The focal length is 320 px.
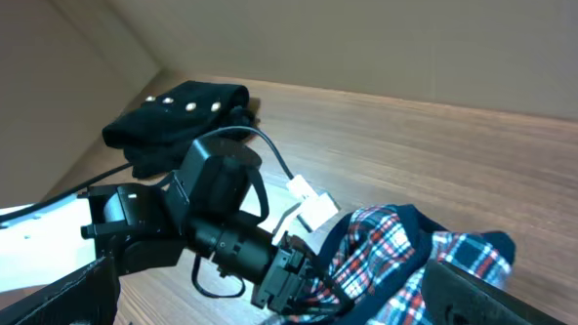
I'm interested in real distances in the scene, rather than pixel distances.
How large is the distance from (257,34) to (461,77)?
1.221 ft

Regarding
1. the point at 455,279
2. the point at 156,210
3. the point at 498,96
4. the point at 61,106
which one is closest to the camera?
the point at 455,279

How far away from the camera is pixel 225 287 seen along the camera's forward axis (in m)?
0.473

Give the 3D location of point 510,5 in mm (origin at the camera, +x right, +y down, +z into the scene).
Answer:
(246, -175, 355)

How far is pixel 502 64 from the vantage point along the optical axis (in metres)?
0.416

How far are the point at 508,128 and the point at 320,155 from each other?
275 millimetres

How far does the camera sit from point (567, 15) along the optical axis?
0.337 metres

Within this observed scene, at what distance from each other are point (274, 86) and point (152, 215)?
1.636ft

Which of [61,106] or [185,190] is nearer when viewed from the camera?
[185,190]

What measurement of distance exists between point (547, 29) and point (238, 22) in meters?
0.484

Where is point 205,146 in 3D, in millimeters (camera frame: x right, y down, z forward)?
(-77, -14, 288)

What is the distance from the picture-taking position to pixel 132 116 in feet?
2.236

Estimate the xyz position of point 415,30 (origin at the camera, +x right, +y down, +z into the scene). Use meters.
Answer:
(0.174, -0.182, 0.439)

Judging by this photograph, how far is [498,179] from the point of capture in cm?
41.9

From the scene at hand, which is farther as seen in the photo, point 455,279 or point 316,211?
point 316,211

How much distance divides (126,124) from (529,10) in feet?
2.282

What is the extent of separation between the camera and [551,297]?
0.333m

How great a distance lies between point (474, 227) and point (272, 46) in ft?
1.523

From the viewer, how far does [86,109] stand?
2.796ft

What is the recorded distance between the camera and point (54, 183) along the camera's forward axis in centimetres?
83.2

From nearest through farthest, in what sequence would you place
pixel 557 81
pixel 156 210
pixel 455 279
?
1. pixel 455 279
2. pixel 156 210
3. pixel 557 81

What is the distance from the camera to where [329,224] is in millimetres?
470
